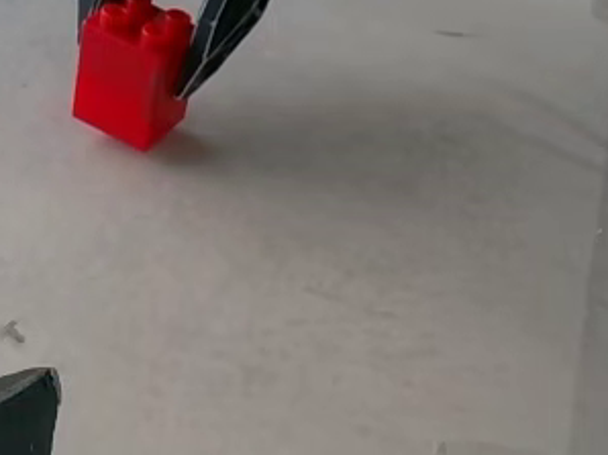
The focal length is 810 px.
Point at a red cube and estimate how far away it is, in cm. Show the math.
Pixel: (133, 70)
Edges: (78, 64), (182, 75)
Apparent size = sqrt((182 - 78)^2 + (75 - 64)^2) = 105 px
True size ≈ 3.3 cm
Depth = focal length * true size / apparent size = 810 * 3.3 / 105 = 25.5 cm
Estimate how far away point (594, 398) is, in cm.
23.3
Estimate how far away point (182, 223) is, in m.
0.254
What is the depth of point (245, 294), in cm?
23.5
